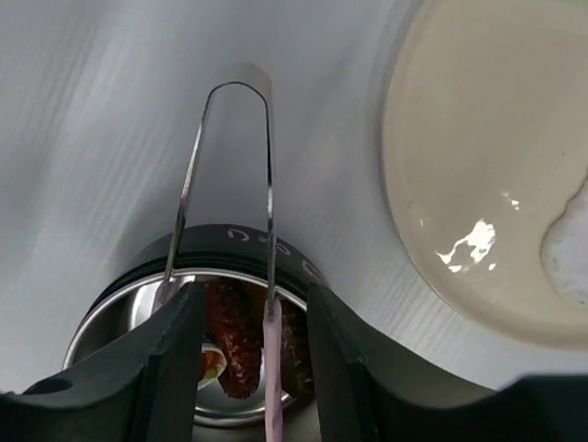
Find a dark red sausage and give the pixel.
(237, 338)

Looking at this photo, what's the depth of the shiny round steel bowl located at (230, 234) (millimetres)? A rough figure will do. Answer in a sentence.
The camera is 208 mm from the shiny round steel bowl located at (230, 234).

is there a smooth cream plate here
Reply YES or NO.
YES

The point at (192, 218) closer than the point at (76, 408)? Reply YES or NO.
NO

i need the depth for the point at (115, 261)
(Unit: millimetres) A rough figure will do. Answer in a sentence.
The point at (115, 261) sits about 235 mm away.

